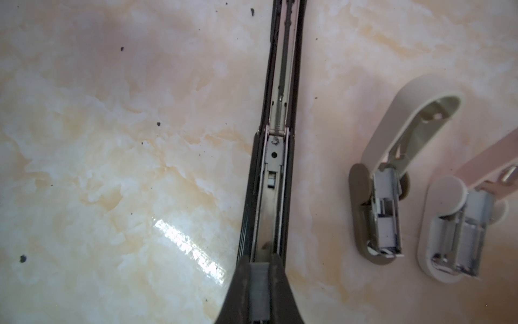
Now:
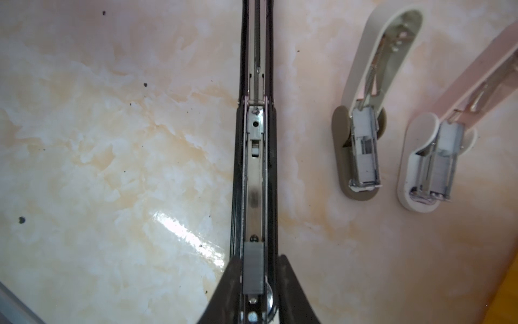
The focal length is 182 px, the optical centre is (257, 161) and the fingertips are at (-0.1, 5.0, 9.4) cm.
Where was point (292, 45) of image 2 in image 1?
[309, 91]
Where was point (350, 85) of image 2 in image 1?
[374, 147]
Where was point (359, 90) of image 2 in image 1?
[384, 155]
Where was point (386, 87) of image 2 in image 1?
[413, 154]
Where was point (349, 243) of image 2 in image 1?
[364, 308]
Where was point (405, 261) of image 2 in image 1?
out of view
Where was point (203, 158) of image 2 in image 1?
[213, 204]
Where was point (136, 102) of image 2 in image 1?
[148, 141]
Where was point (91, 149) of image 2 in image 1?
[99, 188]
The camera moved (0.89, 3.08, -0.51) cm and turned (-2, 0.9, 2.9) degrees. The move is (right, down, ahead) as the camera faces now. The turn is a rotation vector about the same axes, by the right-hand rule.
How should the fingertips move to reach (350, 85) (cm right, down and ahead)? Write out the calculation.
In image 1: (374, 147)
Lens distortion: small, but non-square pixels can throw off triangulation
Depth by eye ≈ 11.7 cm
Right of the camera ≈ 6.0 cm
Down from the camera ≈ -4.6 cm
Offset = (right, down, depth) - fingertips = (6.0, -4.6, 11.7) - (-0.1, 5.0, 9.4) = (6.1, -9.6, 2.3) cm
Would closing now pinch that exact spot? no
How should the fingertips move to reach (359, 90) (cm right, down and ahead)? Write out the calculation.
In image 1: (384, 155)
Lens distortion: small
With the camera's turn undone = (384, 155) rotated by (2, -0.9, -2.9) degrees = (379, 142)
Disparity in y = 142 - 90 = 52 px
Pixels from centre = 142 - 161 = -19 px
Depth = (focal length * move down - pixels from centre * move ahead) / disparity = (182 * 3.08 - (-19) * (-0.51)) / 52 = (560.56 - 9.69) / 52 = 550.87 / 52 = 10.6 cm
Right of the camera ≈ 6.0 cm
Down from the camera ≈ -3.9 cm
Offset = (right, down, depth) - fingertips = (6.0, -3.9, 10.6) - (-0.1, 5.0, 9.4) = (6.1, -8.9, 1.2) cm
Would closing now pinch that exact spot? no
